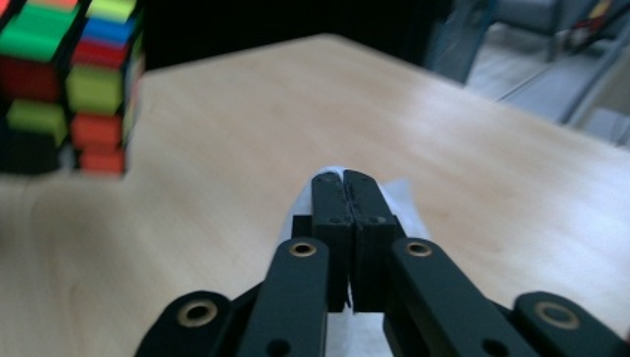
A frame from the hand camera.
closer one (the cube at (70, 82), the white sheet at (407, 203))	The cube.
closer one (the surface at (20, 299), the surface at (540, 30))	The surface at (20, 299).
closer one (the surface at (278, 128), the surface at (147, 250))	The surface at (147, 250).
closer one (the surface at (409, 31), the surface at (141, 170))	The surface at (141, 170).
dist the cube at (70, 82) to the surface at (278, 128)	0.224 metres.
